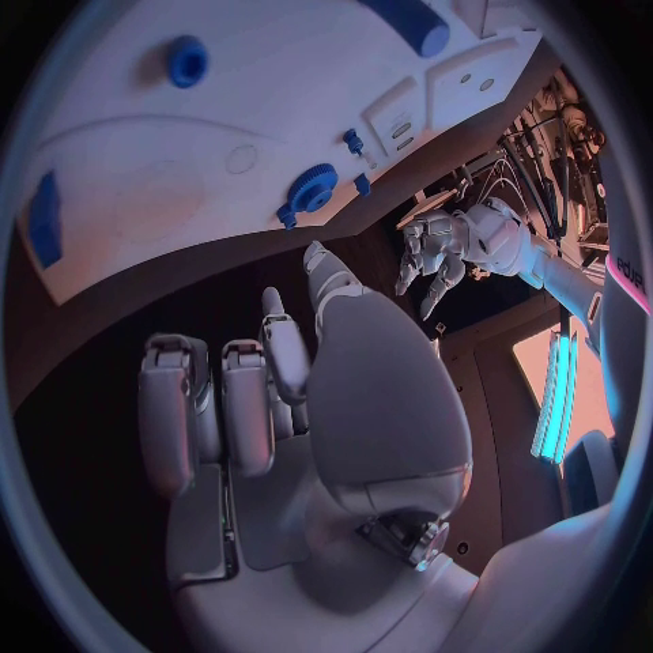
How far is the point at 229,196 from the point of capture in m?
0.124

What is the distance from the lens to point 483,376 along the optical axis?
1.617 meters

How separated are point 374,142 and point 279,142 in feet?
0.391

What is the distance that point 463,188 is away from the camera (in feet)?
3.186

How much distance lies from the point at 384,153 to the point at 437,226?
132 millimetres

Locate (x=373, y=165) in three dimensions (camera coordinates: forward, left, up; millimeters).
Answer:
(177, -62, 151)

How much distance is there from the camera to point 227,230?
0.167 meters

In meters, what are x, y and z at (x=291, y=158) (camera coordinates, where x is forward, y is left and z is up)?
(0.128, 0.024, 0.114)

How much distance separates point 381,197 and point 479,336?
283.8 centimetres

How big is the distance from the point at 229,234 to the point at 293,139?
0.359 feet

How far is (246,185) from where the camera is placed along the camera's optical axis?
127 mm

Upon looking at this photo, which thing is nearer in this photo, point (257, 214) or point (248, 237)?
point (257, 214)

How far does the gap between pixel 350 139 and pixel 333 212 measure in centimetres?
19.2

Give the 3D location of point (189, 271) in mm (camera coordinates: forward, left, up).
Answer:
(191, 164, 55)

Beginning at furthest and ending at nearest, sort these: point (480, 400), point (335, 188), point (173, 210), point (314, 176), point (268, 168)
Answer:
point (480, 400)
point (335, 188)
point (314, 176)
point (268, 168)
point (173, 210)

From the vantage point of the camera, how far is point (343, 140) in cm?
13.8

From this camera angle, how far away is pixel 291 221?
19.8 centimetres

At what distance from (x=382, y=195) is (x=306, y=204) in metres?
0.295

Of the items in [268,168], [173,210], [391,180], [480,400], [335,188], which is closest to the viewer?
[173,210]

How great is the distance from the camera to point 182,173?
0.249 ft

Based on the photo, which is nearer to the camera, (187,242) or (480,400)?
(187,242)

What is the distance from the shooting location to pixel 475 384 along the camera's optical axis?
166.2cm

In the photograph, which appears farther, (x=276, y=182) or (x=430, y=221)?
(x=430, y=221)
